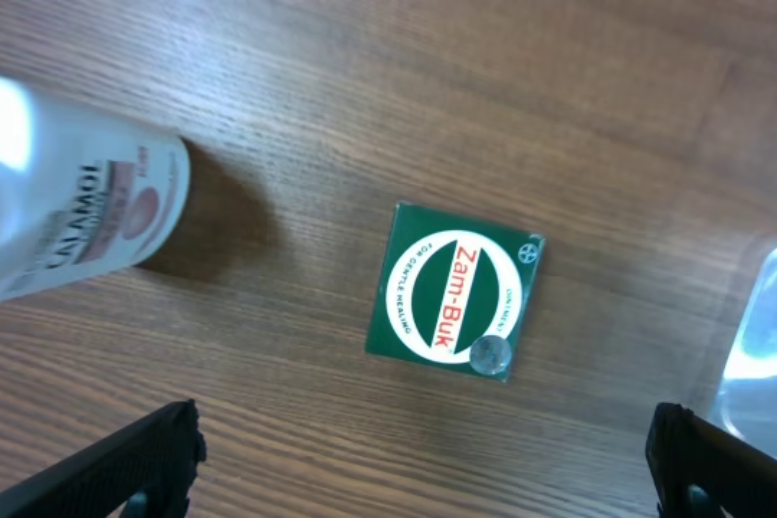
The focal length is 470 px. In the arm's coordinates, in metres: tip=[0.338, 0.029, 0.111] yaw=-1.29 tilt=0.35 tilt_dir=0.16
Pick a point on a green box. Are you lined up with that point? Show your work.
Green box: at (459, 271)
Where the gripper would land: (413, 317)
Offset right in the image ≈ 0.019 m
Offset up in the image ≈ 0.019 m
Image right, in the arm's axes = (cos(yaw), sin(yaw)) = (cos(-1.29), sin(-1.29)) = (0.277, -0.961)
Image up, in the arm's axes = (-sin(yaw), cos(yaw)) = (0.961, 0.277)
Move = offset right * image right + offset up * image up = 0.019 * (0.277, -0.961) + 0.019 * (0.961, 0.277) = (0.024, -0.013) m
New position = tip + move = (0.338, 0.029) + (0.024, -0.013) = (0.362, 0.016) m
Distance to move = sqrt(0.024^2 + (-0.013)^2) = 0.027 m
Lined up (within 0.02 m)? 0.027 >= 0.02, so no
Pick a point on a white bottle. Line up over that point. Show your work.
White bottle: at (78, 173)
Where the gripper would land: (413, 317)
Offset right in the image ≈ -0.093 m
Offset up in the image ≈ 0.053 m
Image right, in the arm's axes = (cos(yaw), sin(yaw)) = (cos(-1.29), sin(-1.29)) = (0.277, -0.961)
Image up, in the arm's axes = (-sin(yaw), cos(yaw)) = (0.961, 0.277)
Move = offset right * image right + offset up * image up = -0.093 * (0.277, -0.961) + 0.053 * (0.961, 0.277) = (0.025, 0.104) m
New position = tip + move = (0.338, 0.029) + (0.025, 0.104) = (0.363, 0.133) m
Distance to move = sqrt(0.025^2 + 0.104^2) = 0.107 m
Lined up before the move (within 0.02 m)? 0.107 >= 0.02, so no
